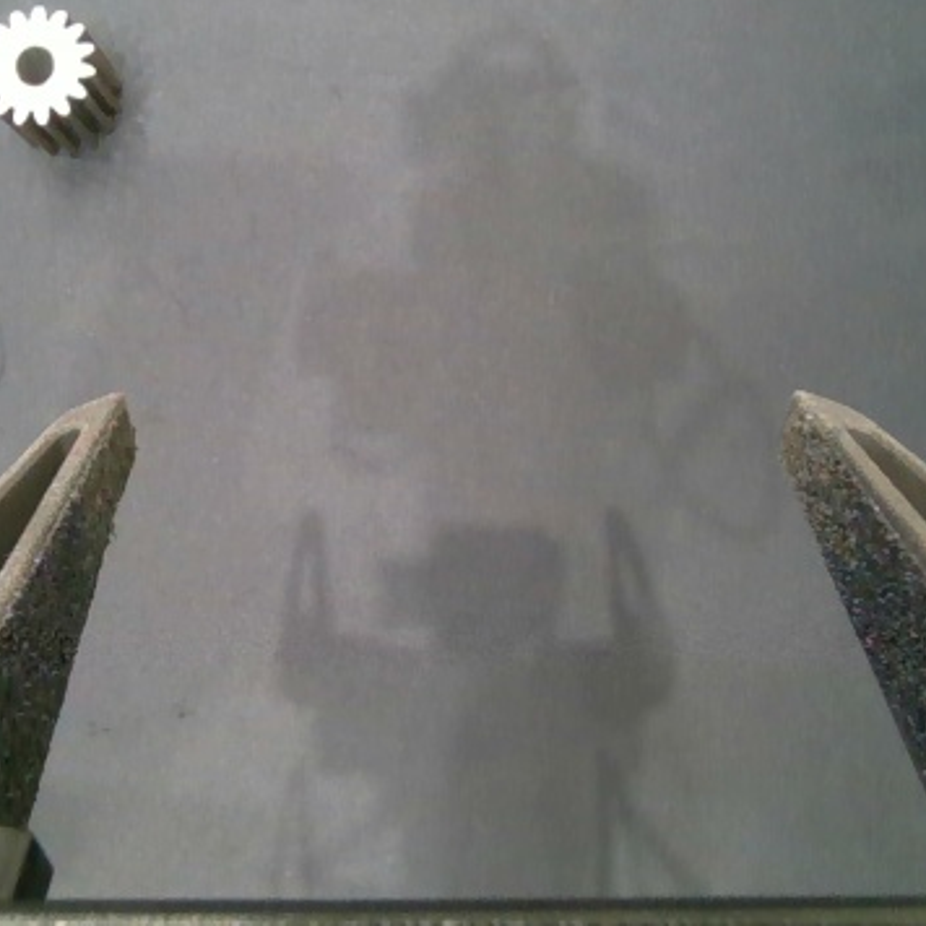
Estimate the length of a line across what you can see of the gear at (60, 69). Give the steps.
True span ≈ 4.0 cm
Edges: (4, 118), (93, 42)
Span in the image = √((93 - 4)² + (118 - 42)²) = 117 px
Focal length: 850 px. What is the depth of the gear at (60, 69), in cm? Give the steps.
Distance = focal length × true span / span in the image = 850 × 4.0 / 117 = 29.1 cm
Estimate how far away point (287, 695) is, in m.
0.288
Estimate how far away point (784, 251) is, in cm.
28.5
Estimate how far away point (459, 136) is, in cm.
29.7
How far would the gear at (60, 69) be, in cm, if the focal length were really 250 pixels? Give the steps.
Distance = focal length × true span / span in the image = 250 × 4.0 / 117 = 8.5 cm
